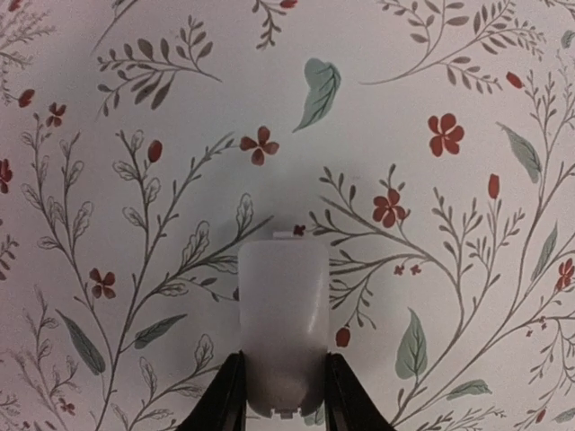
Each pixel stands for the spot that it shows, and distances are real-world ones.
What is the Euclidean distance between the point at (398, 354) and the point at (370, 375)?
1.4cm.
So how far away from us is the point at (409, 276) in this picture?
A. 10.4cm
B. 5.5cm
A
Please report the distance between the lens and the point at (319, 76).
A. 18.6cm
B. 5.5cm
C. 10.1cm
C
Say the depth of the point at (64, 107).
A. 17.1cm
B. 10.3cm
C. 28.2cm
B
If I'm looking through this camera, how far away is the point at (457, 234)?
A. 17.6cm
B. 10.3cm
B
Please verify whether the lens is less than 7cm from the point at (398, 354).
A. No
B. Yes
A
